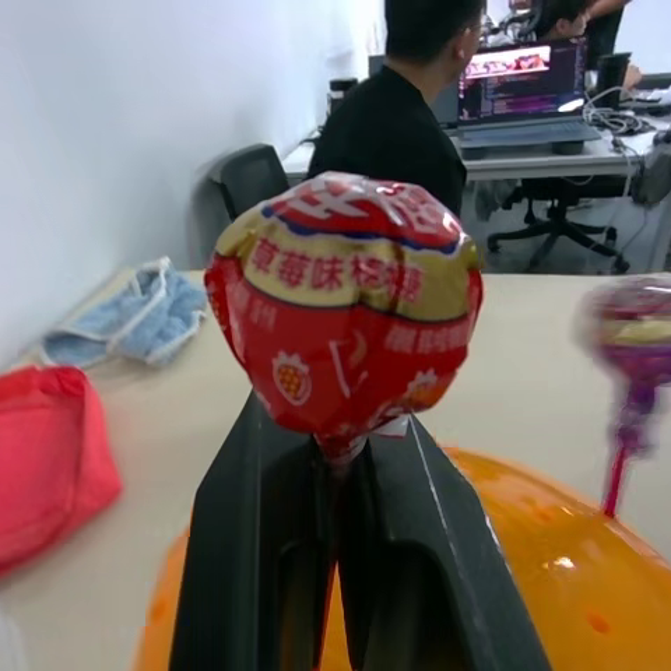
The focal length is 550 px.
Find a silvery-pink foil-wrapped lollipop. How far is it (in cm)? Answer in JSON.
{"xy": [343, 283], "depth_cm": 5.8}
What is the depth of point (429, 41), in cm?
93.8
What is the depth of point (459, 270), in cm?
6.1
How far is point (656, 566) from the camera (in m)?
0.159
